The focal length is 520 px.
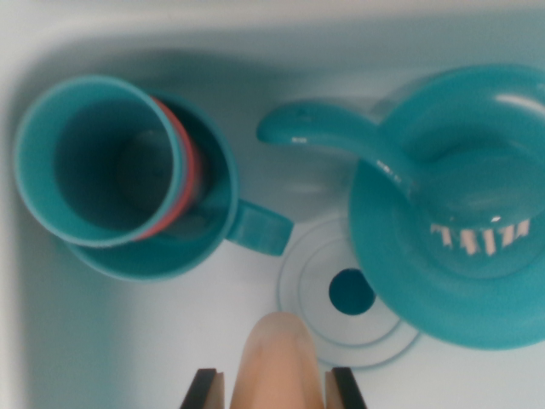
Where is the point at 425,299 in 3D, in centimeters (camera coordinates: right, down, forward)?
(5.4, 3.2, 18.8)

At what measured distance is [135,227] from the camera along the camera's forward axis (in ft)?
0.52

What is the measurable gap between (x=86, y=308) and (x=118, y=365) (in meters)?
0.03

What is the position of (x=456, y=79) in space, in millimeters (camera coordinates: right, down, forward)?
(63, -46, 183)

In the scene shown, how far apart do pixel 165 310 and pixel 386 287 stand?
0.09m

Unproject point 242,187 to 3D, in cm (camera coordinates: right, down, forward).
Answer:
(-1.3, -0.9, 19.9)

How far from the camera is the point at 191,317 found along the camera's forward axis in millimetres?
204

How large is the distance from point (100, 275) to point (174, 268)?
0.141 ft

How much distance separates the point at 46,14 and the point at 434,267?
0.15 meters

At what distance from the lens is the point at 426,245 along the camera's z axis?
184 millimetres

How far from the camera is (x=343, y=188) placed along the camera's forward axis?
198 millimetres

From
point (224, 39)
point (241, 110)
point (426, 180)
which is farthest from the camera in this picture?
point (241, 110)

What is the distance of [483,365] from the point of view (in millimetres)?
199

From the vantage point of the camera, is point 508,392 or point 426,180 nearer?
point 426,180

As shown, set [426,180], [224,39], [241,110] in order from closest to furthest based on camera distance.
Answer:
[224,39] → [426,180] → [241,110]

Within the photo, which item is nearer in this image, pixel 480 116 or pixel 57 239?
pixel 57 239

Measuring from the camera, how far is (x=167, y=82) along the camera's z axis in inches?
7.04

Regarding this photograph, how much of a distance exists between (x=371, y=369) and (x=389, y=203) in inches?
2.62

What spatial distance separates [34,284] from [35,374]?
0.087ft

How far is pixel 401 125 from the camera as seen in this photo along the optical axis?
0.19 metres

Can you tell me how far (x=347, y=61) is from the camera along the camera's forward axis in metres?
0.17

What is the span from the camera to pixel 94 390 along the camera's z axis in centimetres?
18.6
